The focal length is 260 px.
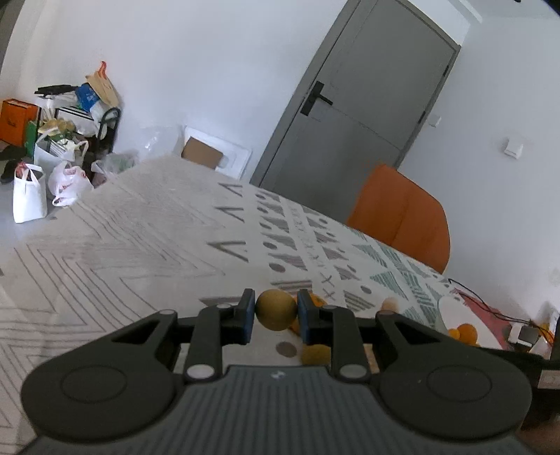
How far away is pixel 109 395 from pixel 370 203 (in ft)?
2.461

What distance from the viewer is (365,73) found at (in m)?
1.360

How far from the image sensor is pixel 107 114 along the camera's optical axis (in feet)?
3.950

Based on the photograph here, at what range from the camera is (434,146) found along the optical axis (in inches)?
54.12

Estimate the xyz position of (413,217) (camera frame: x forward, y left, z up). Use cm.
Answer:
(82.4, -47.5, 5.9)

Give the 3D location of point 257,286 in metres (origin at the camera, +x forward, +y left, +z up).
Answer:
(0.235, 0.018, -0.048)

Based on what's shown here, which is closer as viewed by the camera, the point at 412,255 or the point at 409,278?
the point at 409,278

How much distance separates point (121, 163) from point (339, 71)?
1436 millimetres

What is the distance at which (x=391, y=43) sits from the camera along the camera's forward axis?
4.086 feet

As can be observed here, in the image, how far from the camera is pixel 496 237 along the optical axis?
2.721ft

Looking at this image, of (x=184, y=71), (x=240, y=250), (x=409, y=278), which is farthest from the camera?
(x=184, y=71)

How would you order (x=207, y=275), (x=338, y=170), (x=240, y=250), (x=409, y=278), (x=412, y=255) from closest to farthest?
(x=207, y=275)
(x=240, y=250)
(x=409, y=278)
(x=412, y=255)
(x=338, y=170)

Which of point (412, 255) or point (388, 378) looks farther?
point (412, 255)

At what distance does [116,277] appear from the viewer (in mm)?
164

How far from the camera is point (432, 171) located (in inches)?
53.07

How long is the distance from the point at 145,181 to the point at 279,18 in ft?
4.957

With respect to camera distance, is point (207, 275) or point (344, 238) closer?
point (207, 275)

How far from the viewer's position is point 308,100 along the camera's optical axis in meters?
1.440

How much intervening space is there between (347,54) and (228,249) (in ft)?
5.265

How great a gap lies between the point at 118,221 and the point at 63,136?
1505mm

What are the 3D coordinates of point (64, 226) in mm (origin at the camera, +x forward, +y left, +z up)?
(171, 186, 7)

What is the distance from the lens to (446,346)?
62mm

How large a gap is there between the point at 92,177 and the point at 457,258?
2.024m
